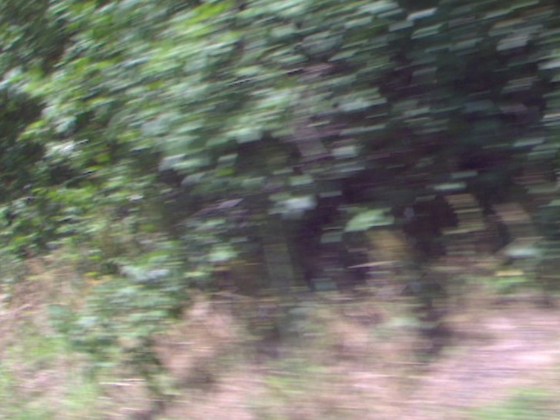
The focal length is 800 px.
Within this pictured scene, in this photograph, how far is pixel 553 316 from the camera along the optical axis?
10.3 ft

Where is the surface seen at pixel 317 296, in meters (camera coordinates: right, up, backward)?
(0.17, -0.38, -3.64)

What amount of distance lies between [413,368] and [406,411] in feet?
0.70

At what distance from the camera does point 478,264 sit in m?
3.57

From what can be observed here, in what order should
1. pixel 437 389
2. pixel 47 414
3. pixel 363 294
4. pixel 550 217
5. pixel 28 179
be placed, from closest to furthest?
pixel 437 389 < pixel 550 217 < pixel 363 294 < pixel 47 414 < pixel 28 179

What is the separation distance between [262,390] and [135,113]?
1.72 m

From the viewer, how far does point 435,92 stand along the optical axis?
11.4ft

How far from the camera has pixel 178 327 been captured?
3912mm

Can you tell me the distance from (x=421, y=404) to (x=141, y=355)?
1409 millimetres

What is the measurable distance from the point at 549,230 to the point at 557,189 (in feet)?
0.83

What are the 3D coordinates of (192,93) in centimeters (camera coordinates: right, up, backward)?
(-35, 45, -344)

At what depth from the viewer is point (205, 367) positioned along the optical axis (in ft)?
12.9

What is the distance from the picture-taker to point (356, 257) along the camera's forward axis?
404 centimetres

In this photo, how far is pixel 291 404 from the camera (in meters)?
3.16

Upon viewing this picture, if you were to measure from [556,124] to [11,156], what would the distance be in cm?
485

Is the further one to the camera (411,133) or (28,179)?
(28,179)

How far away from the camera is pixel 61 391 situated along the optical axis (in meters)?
4.36

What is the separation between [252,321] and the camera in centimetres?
412

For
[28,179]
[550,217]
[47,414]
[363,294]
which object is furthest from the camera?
[28,179]

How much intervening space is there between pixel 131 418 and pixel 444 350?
1.56 meters

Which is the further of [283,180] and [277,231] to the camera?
[277,231]

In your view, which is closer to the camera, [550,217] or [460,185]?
[550,217]

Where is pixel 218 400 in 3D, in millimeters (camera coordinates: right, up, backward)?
(-282, -848, -3680)
